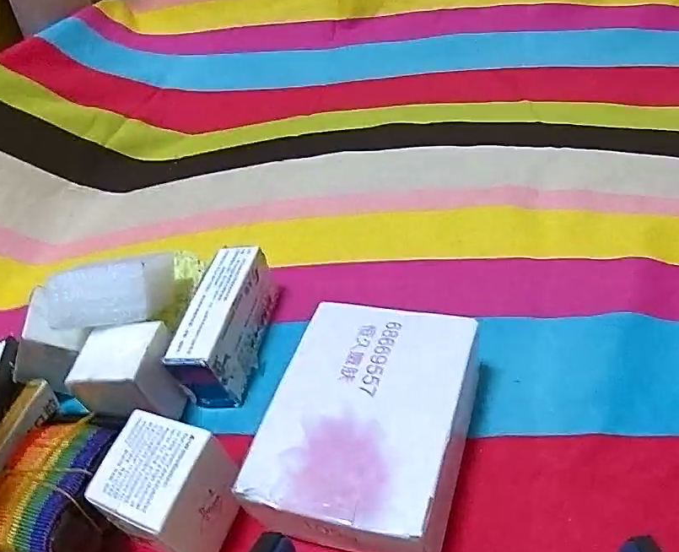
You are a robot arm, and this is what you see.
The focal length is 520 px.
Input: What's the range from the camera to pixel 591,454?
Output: 16.9 cm
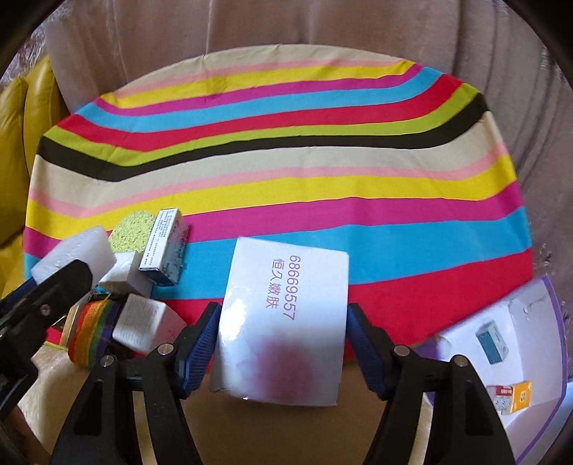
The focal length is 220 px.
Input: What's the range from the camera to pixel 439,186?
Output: 26.4 cm
